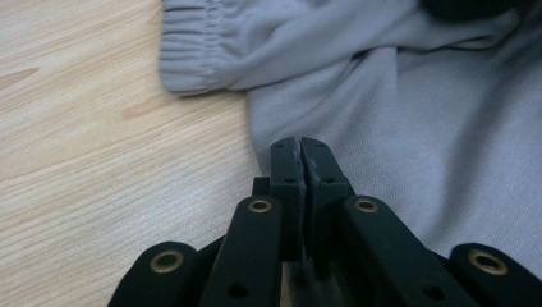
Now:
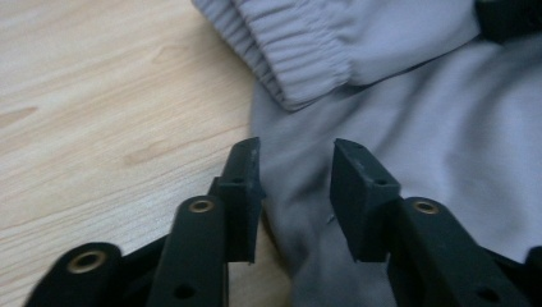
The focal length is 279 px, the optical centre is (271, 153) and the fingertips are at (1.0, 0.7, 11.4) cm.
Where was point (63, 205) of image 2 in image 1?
[66, 155]
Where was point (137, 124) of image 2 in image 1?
[135, 81]
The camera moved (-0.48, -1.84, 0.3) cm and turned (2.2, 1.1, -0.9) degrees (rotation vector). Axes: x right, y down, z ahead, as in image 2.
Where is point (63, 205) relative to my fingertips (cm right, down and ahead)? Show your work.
Match in image 1: (66, 155)
Lens distortion: small
Without the rotation = (66, 155) rotated by (-2.2, -1.1, 0.9) degrees = (57, 163)
Disparity in y = 163 - 205 = -42 px
Pixels from centre = 163 - 153 = 10 px
Depth = (focal length * move down - pixels from centre * move ahead) / disparity = (279 * (-1.84) - 10 * 0.3) / (-42) = (-513.36 - 3) / (-42) = -516.36 / (-42) = 12.3 cm
Right of the camera = (x - centre x) * depth / focal length = (63 - 271) * 12.3 / 279 = -9.2 cm
Down from the camera = (y - centre y) * depth / focal length = (205 - 153) * 12.3 / 279 = 2.3 cm
From the fingertips = (right, down, depth) - fingertips = (-9.2, 2.3, 12.3) - (1.0, 0.7, 11.4) = (-10.2, 1.6, 0.9) cm
Between the fingers? no
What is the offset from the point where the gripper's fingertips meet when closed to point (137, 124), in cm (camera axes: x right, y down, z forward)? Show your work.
Match in image 1: (135, 81)
Lens distortion: small
Without the rotation = (135, 81) rotated by (-2.2, -1.1, 0.9) degrees = (131, 90)
Disparity in y = 90 - 124 = -34 px
Pixels from centre = 90 - 153 = -63 px
Depth = (focal length * move down - pixels from centre * move ahead) / disparity = (279 * (-1.84) - (-63) * 0.3) / (-34) = (-513.36 - (-18.9)) / (-34) = -494.46 / (-34) = 14.5 cm
Right of the camera = (x - centre x) * depth / focal length = (137 - 271) * 14.5 / 279 = -7.0 cm
Down from the camera = (y - centre y) * depth / focal length = (124 - 153) * 14.5 / 279 = -1.5 cm
From the fingertips = (right, down, depth) - fingertips = (-7.0, -1.5, 14.5) - (1.0, 0.7, 11.4) = (-8.0, -2.2, 3.1) cm
Between the fingers? no
